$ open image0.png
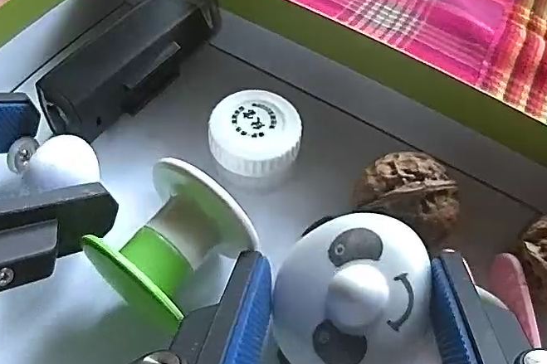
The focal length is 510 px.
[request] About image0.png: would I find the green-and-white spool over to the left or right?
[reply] left
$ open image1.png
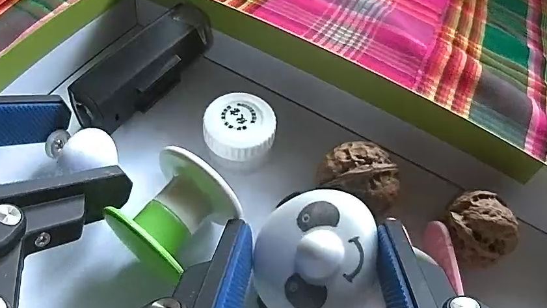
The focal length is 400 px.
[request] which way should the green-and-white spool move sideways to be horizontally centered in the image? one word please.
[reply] right
